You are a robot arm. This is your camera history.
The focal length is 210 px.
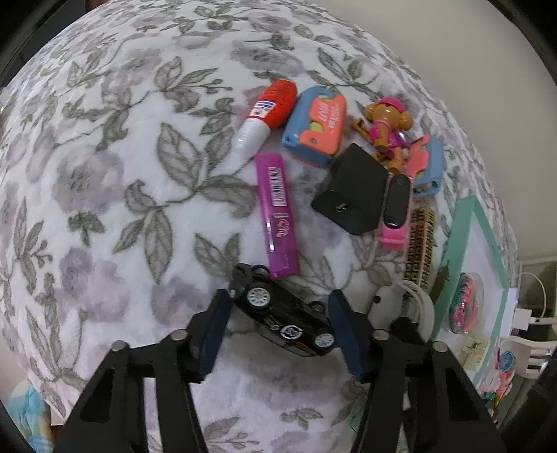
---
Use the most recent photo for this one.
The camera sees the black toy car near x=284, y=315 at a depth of 10.0 centimeters.
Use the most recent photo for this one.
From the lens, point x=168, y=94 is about 12.7 centimeters away.
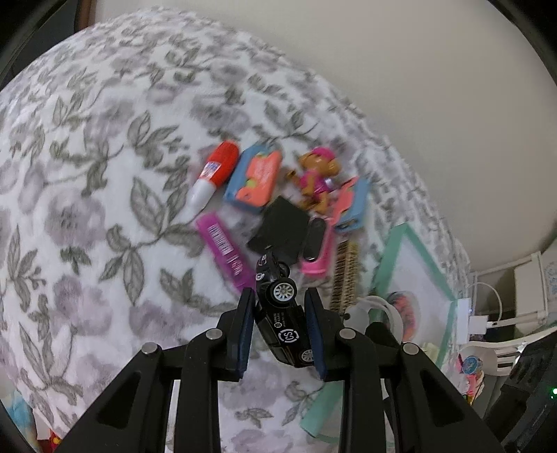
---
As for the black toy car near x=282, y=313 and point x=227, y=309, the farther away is point x=227, y=309.
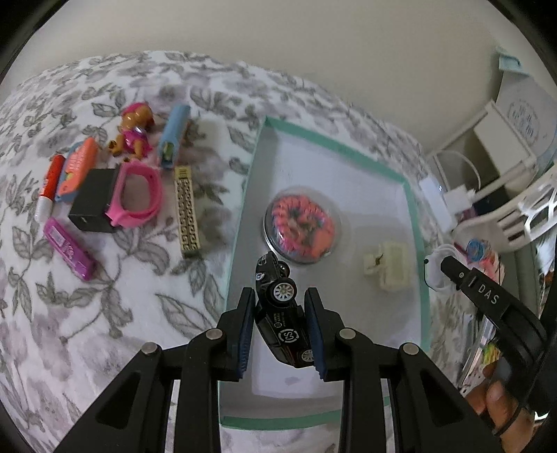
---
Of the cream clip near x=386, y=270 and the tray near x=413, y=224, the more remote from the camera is the tray.
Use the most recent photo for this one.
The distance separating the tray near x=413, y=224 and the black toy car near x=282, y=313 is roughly 24.8 centimeters.
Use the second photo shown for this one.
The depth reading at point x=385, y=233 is 28.1 centimeters.
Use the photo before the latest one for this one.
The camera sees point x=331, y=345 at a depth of 7.6 centimeters.
